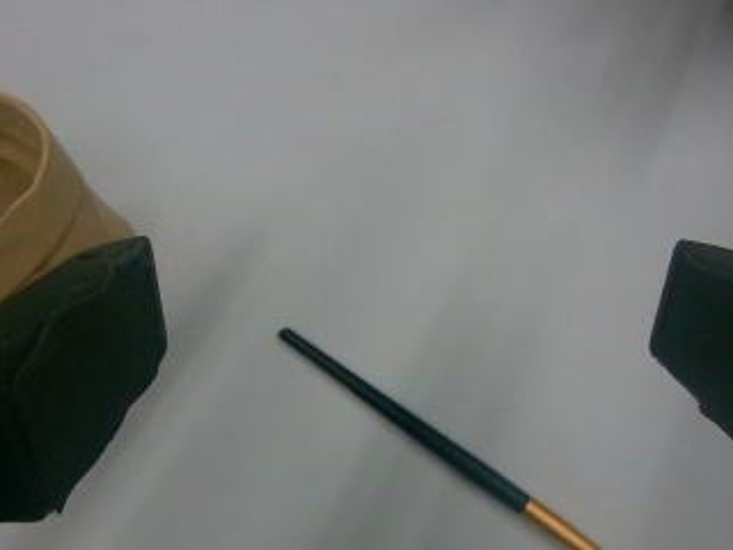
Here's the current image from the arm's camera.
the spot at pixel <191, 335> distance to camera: 20.0 centimeters
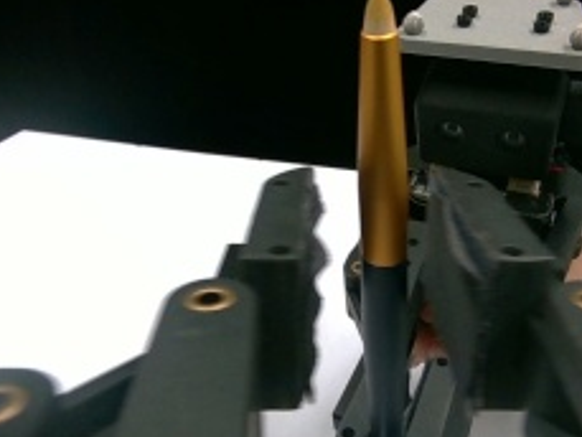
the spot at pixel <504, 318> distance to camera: 8.2 centimeters
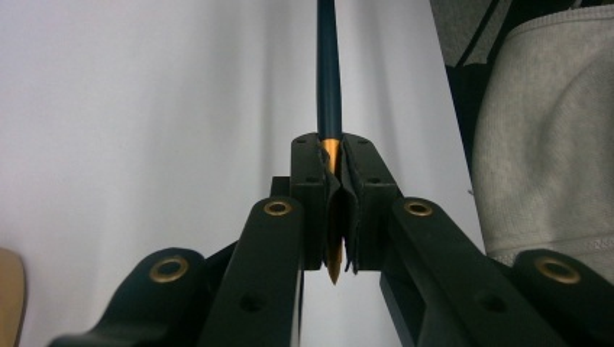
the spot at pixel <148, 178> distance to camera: 19.2 centimeters
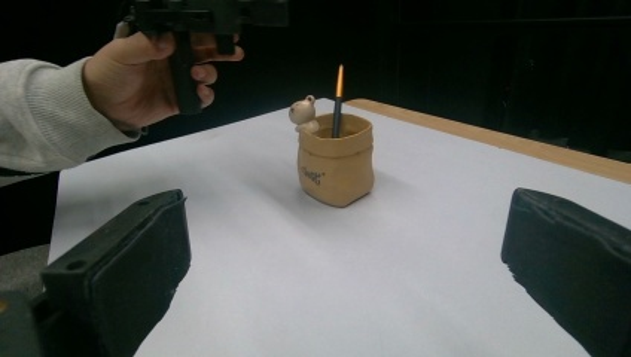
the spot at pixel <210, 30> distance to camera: 25.0 centimeters
